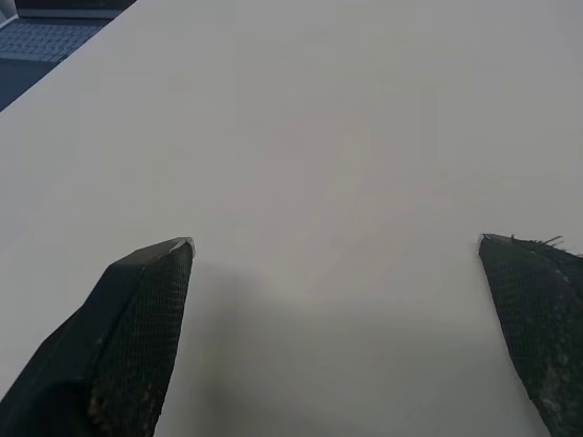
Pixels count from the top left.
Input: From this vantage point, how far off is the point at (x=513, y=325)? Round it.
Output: 0.08 m
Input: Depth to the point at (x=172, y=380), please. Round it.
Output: 0.09 m
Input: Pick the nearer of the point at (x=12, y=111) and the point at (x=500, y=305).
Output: the point at (x=500, y=305)
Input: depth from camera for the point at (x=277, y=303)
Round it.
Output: 0.11 m
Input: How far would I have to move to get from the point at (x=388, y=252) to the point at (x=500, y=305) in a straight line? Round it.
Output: 0.03 m
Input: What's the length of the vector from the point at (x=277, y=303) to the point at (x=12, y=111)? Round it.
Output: 0.18 m
